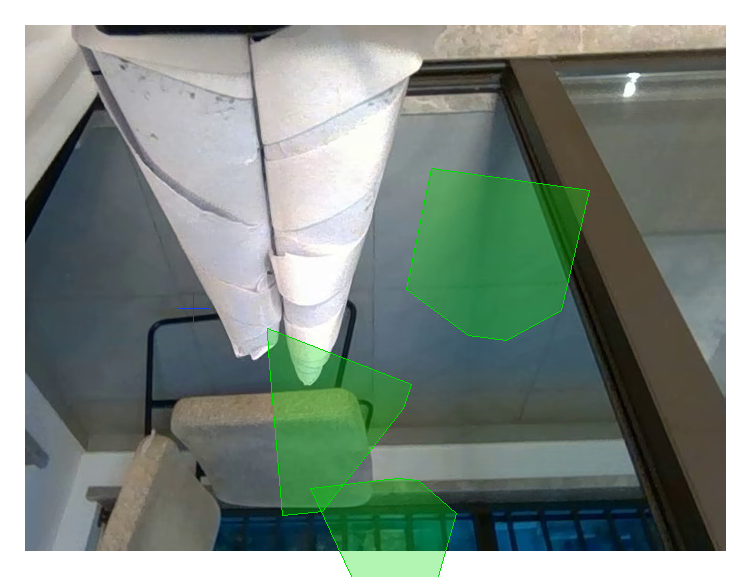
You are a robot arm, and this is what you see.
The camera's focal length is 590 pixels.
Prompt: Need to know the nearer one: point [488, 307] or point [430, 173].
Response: Point [430, 173] sits closer.

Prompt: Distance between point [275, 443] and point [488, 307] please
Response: 0.72 meters

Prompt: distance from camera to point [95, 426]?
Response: 2.07 meters.

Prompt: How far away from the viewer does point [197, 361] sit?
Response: 1.85 meters.

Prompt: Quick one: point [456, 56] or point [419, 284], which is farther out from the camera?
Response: Point [419, 284] is farther.

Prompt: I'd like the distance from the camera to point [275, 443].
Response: It's about 1.57 meters away.

